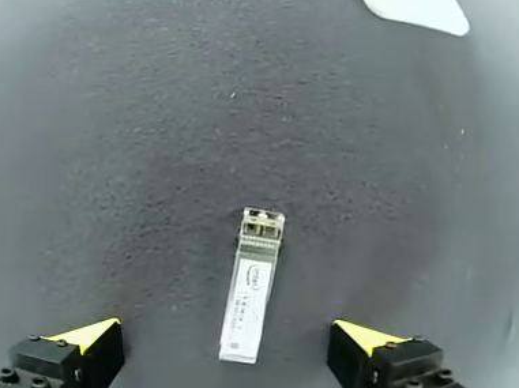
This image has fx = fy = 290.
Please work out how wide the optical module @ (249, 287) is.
My estimate is 1.5 centimetres.
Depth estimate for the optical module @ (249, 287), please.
9.8 centimetres, roughly.
